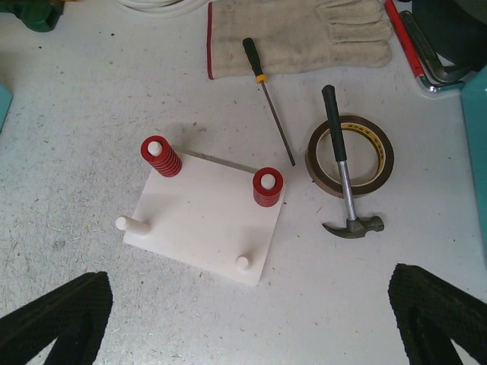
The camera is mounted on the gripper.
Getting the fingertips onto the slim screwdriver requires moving 0.9 cm to the right, 4.3 cm up and 33.3 cm forward.
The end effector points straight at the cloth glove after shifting 7.6 cm to the right and 7.1 cm up.
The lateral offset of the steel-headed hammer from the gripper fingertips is 10.4 cm to the right.
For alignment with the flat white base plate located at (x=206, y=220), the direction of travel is left.
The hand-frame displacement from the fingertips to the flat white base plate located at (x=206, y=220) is 4.4 cm to the left, 11.9 cm down and 20.8 cm forward.
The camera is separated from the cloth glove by 39.0 cm.
